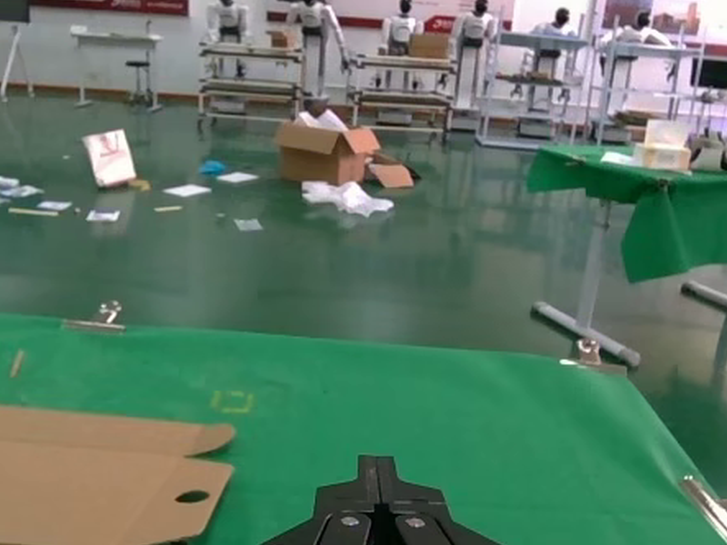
Operator: Camera distance of the surface at (x=294, y=307)? Tell me briefly.
Robot: Somewhere near 8.5ft.
Operator: Please report the distance between the lens and the surface at (x=450, y=437). Tell me briefly.
Robot: Roughly 2.0ft from the viewpoint.
Operator: what is distance of the surface at (x=127, y=478) to the camera
Answer in a sentence.
Robot: It's roughly 1.5ft from the lens.
Operator: The surface at (x=240, y=470) vs the surface at (x=181, y=105), which is nearer the lens? Answer in a sentence.
Robot: The surface at (x=240, y=470) is nearer.
Operator: Which has the larger depth value, the surface at (x=138, y=58) or the surface at (x=140, y=176)? Answer in a sentence.
Robot: The surface at (x=138, y=58) is the more distant one.
